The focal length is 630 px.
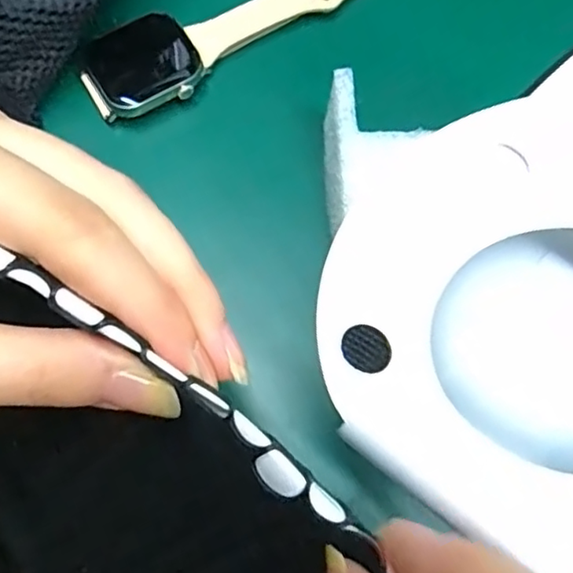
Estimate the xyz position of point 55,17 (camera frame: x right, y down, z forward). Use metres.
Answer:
(-0.080, -0.093, 0.207)

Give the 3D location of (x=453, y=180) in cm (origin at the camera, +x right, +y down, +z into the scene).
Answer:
(2.7, -1.8, 10.6)

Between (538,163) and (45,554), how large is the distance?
0.903 feet

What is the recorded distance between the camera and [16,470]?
0.913 feet

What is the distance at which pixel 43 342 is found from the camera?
0.114 metres

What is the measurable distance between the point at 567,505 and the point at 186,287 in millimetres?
79

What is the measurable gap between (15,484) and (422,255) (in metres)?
0.241

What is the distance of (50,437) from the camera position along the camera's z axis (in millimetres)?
282

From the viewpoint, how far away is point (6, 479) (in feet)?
0.910

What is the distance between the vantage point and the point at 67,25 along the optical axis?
0.214m

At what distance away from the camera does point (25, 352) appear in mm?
112

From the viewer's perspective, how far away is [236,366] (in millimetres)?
126

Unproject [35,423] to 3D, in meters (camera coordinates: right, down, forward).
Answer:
(-0.116, 0.063, 0.279)

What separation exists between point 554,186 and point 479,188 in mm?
11

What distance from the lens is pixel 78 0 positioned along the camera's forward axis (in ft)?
0.690

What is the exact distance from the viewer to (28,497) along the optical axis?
0.281 m

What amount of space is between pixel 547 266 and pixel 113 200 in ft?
0.268
